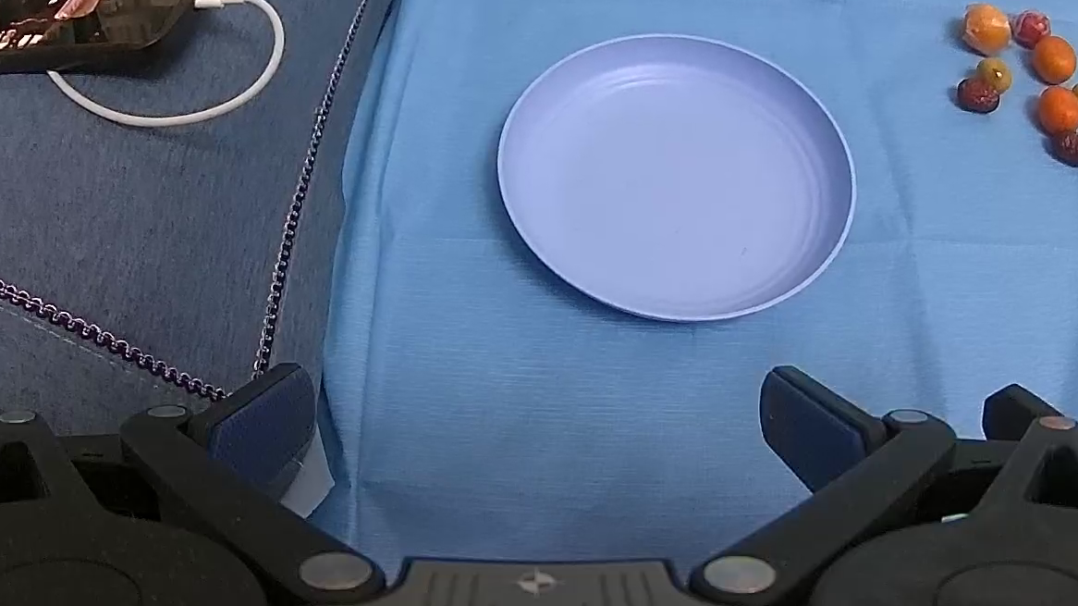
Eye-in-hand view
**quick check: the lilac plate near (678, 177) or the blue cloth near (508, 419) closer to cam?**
the blue cloth

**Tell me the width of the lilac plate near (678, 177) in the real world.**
7.8 inches

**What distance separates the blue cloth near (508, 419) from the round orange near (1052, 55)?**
18.4 inches

